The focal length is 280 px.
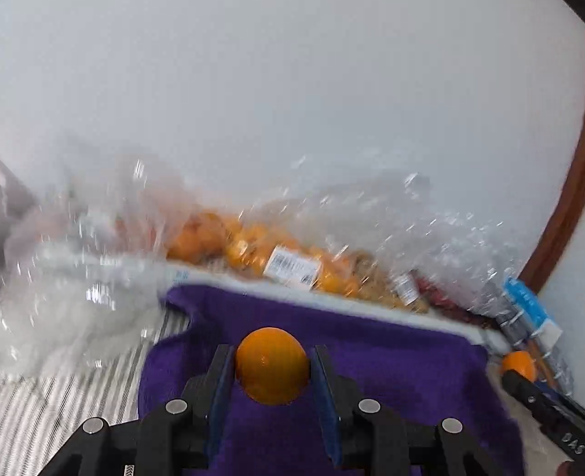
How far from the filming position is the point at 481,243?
15.72 inches

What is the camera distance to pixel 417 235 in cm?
38.8

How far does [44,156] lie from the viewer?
29.3cm

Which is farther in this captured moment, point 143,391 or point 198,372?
point 198,372

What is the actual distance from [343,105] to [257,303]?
0.915ft

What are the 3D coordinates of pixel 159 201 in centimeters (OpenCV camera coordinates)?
(-12.4, -3.8, 24.4)

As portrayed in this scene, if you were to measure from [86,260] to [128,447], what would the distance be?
7.97 inches

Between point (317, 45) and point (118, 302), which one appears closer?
point (118, 302)

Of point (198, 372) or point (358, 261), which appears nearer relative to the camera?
point (198, 372)

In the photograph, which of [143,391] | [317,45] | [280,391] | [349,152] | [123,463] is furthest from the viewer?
[349,152]

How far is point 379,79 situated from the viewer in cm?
33.4

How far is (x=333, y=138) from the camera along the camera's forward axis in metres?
0.365

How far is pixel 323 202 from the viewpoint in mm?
379

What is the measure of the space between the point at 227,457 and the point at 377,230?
0.332 meters

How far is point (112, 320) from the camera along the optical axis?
20.6 centimetres

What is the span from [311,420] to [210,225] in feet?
0.810

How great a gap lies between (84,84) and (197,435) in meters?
0.426

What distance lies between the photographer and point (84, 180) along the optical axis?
16.0 cm

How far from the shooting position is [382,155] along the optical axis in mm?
384

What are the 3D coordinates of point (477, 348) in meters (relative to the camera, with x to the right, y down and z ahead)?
(0.255, 0.136, 0.298)

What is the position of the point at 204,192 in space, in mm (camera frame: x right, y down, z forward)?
(-116, -64, 364)

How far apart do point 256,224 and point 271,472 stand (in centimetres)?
27.6

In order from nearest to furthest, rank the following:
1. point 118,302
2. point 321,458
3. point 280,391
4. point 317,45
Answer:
point 280,391 → point 321,458 → point 118,302 → point 317,45
